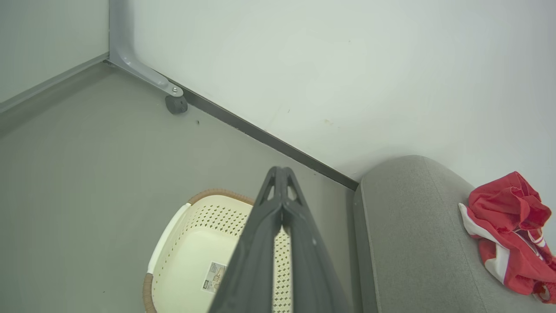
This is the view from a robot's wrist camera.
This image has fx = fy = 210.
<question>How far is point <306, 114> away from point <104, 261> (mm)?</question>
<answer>623 mm</answer>
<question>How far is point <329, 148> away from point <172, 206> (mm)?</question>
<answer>539 mm</answer>
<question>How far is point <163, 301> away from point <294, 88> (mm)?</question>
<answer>614 mm</answer>
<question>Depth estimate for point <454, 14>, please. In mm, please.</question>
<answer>437 mm</answer>
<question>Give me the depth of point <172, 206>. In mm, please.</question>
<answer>510 mm</answer>
